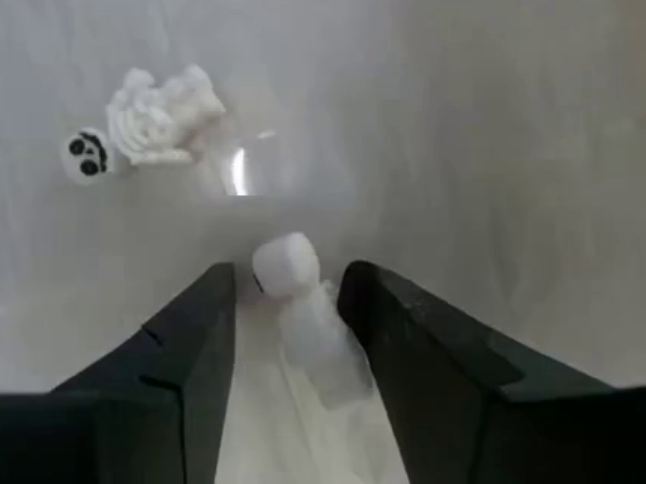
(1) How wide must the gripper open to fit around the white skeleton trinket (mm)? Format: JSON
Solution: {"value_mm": 12}
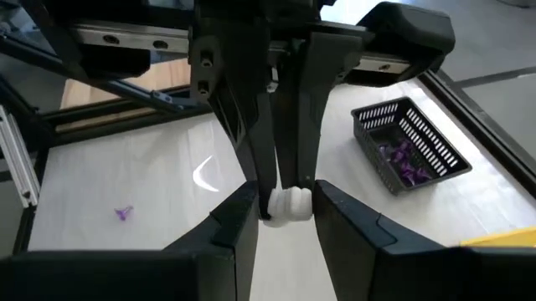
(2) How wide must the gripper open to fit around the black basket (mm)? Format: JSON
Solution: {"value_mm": 114}
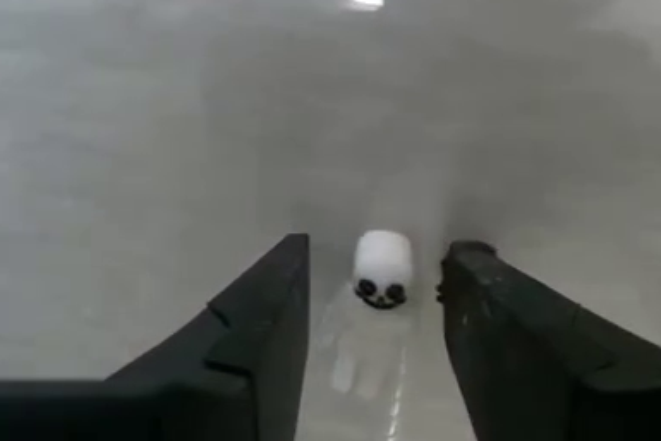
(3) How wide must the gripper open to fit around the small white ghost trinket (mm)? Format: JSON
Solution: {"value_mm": 11}
